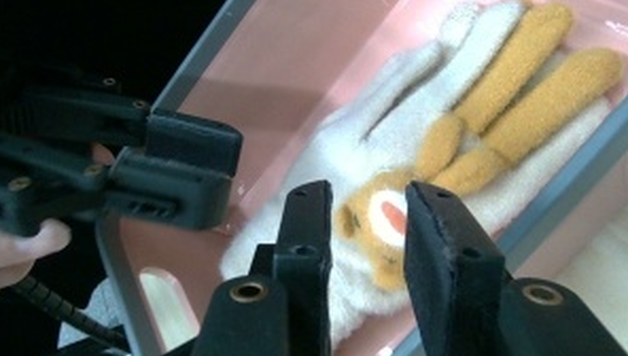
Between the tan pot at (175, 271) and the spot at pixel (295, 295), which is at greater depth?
Tan pot not found
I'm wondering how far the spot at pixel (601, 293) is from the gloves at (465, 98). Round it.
10cm
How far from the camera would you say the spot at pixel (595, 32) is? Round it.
21cm
